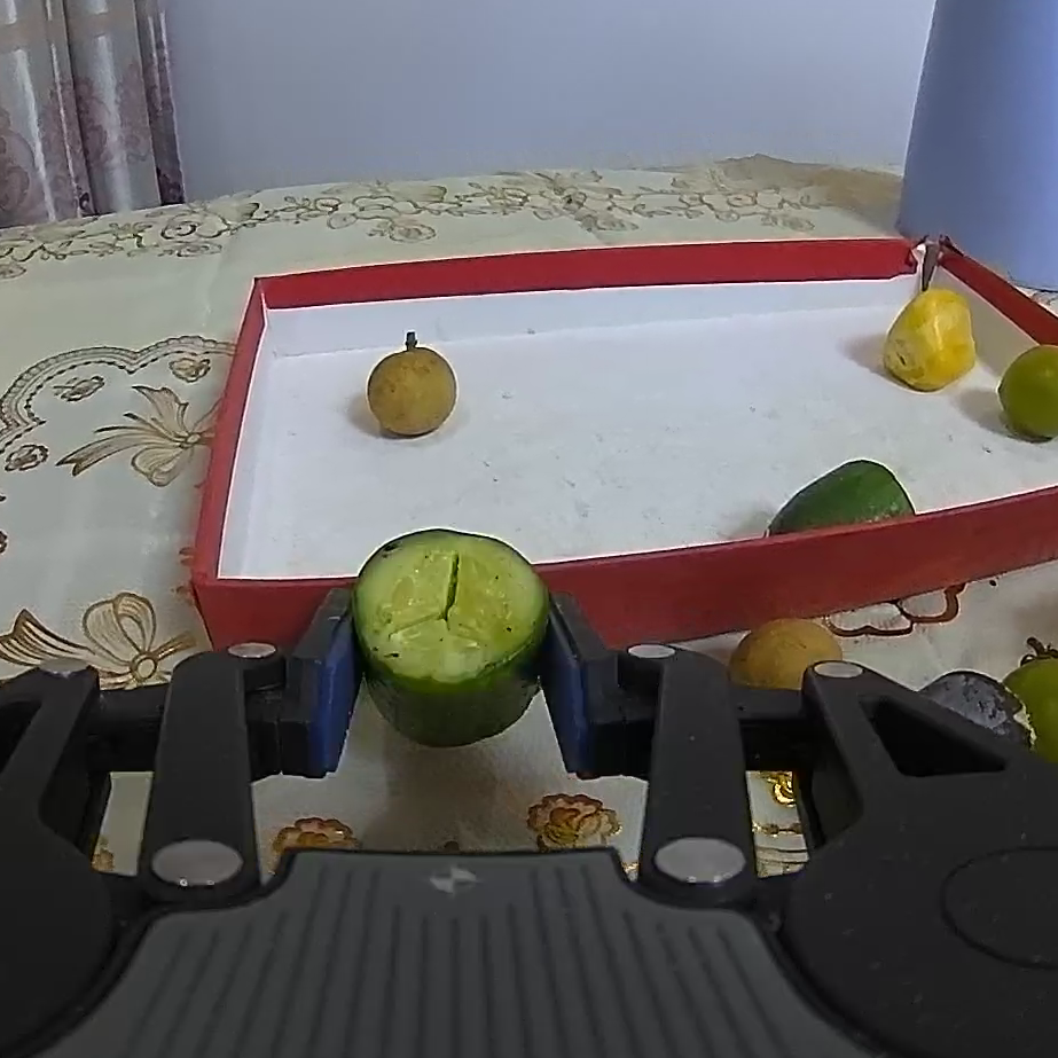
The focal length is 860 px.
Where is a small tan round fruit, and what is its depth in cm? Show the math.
Pixel: (410, 393)
Edge pixels: (378, 425), (445, 358)
Span in the image = √((445 - 378)² + (425 - 358)²) = 95 px
Actual span ≈ 3.1 cm
Distance = focal length · actual span / span in the image = 860 · 3.1 / 95 = 28.1 cm
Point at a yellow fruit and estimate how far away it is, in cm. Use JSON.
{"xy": [929, 342], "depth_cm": 30.2}
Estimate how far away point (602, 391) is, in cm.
31.5
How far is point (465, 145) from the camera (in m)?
1.180
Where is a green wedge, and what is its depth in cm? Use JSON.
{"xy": [846, 499], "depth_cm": 20.5}
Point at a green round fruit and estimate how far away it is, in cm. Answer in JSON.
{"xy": [1041, 390], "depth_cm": 26.5}
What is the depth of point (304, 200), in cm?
54.3
